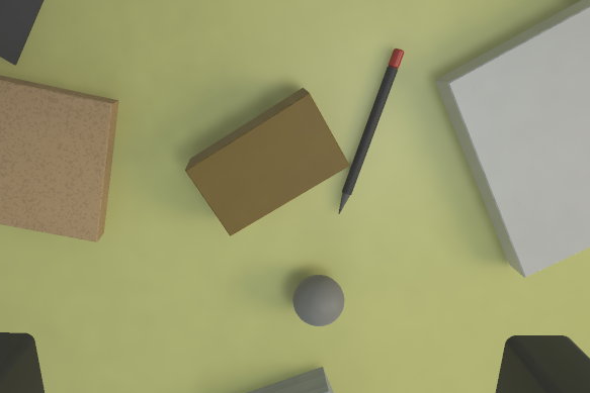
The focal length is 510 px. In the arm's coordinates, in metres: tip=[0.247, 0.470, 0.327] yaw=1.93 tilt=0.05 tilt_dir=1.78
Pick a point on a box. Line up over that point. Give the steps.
Box: at (266, 162)
Spot straight below the gripper: (252, 155)
Offset right in the image ≈ 0.009 m
Offset up in the image ≈ -0.004 m
Image right, in the arm's axes = (cos(yaw), sin(yaw)) = (cos(1.93), sin(1.93)) = (-0.352, 0.936)
Image up, in the arm's axes = (-sin(yaw), cos(yaw)) = (-0.936, -0.352)
Move = offset right × image right + offset up × image up = 0.009 × (-0.352, 0.936) + (-0.004) × (-0.936, -0.352) = (0.001, 0.010) m
Goal = tip + move = (0.247, 0.470) + (0.001, 0.010) = (0.248, 0.480) m
Length of the move = √(0.001² + 0.010²) = 0.010 m
Already lined up (within 0.02 m)? 0.010 < 0.02, so yes
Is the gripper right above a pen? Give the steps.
Pen: at (371, 125)
Spot straight below the gripper: (252, 155)
Offset right in the image ≈ 0.084 m
Offset up in the image ≈ 0.014 m
Image right, in the arm's axes = (cos(yaw), sin(yaw)) = (cos(1.93), sin(1.93)) = (-0.352, 0.936)
Image up, in the arm's axes = (-sin(yaw), cos(yaw)) = (-0.936, -0.352)
Move = offset right × image right + offset up × image up = 0.084 × (-0.352, 0.936) + 0.014 × (-0.936, -0.352) = (-0.043, 0.074) m
Goal = tip + move = (0.247, 0.470) + (-0.043, 0.074) = (0.204, 0.544) m
Length of the move = √((-0.043)² + 0.074²) = 0.086 m
Lined up (within 0.02 m)? 0.086 ≥ 0.02, so no
